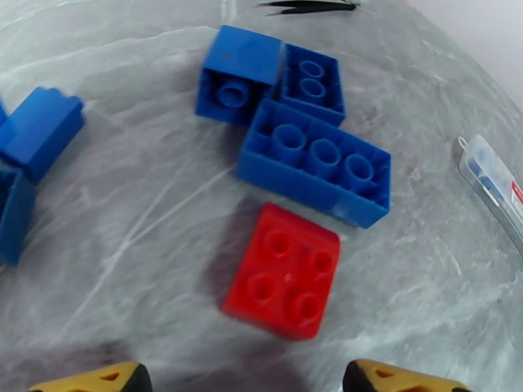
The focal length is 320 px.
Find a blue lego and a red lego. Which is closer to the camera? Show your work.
Blue lego: at (296, 155), depth ≈ 12.3 cm
Red lego: at (283, 280), depth ≈ 10.1 cm
Compare the depths: 10.1 < 12.3
Closer to the camera: red lego
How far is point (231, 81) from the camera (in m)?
0.128
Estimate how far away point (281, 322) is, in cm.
9.7
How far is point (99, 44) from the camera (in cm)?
15.5
